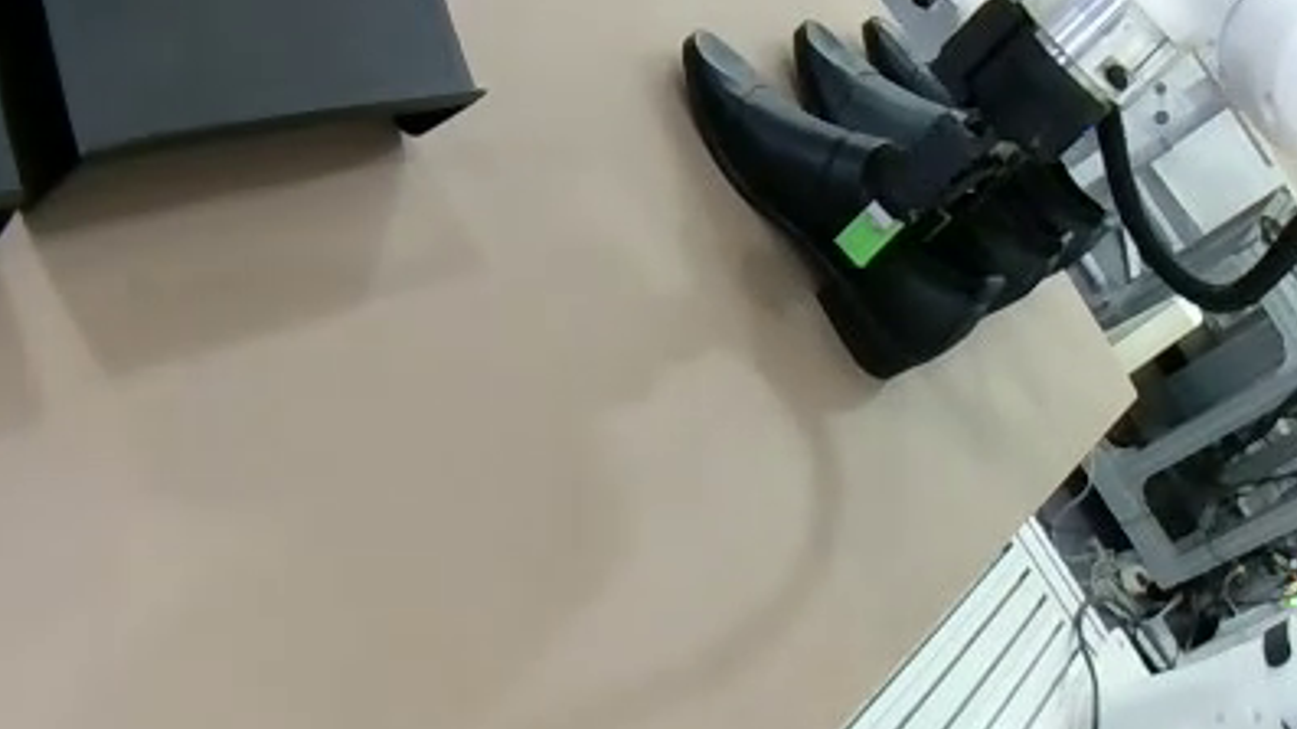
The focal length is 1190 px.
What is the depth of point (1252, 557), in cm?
287.3
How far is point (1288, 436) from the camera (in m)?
2.80
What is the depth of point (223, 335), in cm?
46.2
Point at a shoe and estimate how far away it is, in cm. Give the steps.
Pixel: (903, 305)
Edges: (695, 33), (949, 345)
Size in the image = sqrt((949 - 695)^2 + (345 - 33)^2) = 402 px
True size: about 27.1 cm
Distance from the camera = focal length * true size / size in the image = 1190 * 27.1 / 402 = 80.2 cm
